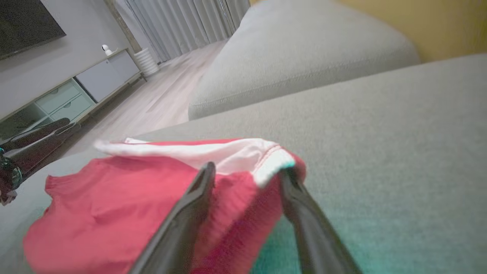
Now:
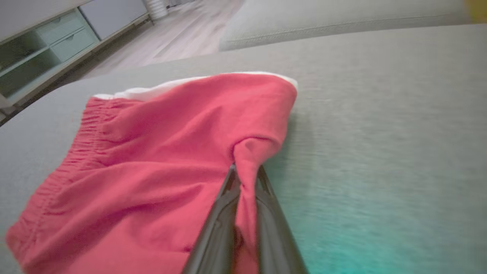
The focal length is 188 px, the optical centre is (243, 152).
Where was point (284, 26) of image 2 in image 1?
[241, 87]
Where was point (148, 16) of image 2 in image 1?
[141, 74]
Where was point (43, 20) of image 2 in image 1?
[42, 93]
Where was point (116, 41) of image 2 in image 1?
[113, 100]
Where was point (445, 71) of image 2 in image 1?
[359, 151]
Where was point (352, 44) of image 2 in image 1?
[281, 118]
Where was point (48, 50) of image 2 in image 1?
[48, 119]
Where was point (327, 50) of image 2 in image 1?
[257, 127]
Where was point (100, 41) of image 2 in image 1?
[96, 103]
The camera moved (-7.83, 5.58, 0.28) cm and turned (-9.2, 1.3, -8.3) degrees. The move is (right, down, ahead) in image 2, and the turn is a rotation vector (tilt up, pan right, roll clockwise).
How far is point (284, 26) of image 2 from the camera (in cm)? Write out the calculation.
Same point in image 1: (241, 87)
Lens distortion: small
Without the rotation = (241, 87) rotated by (9.2, -1.3, 8.3) degrees = (249, 51)
Disparity in x = 249 - 284 = -35 px
Pixels from centre = 249 - 243 = 6 px
Depth = (focal length × move right - pixels from centre × move ahead) / disparity = (188 × (-7.83) - 6 × 0.28) / (-35) = (-1472.04 - 1.68) / (-35) = -1473.72 / (-35) = 42.1 cm
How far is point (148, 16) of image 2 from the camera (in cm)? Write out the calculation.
Same point in image 1: (141, 74)
Lens distortion: small
Without the rotation = (141, 74) rotated by (9.2, -1.3, 8.3) degrees = (142, 18)
Disparity in x = 142 - 148 = -6 px, too small to triangulate
Depth by eye ≈ 243.0 cm
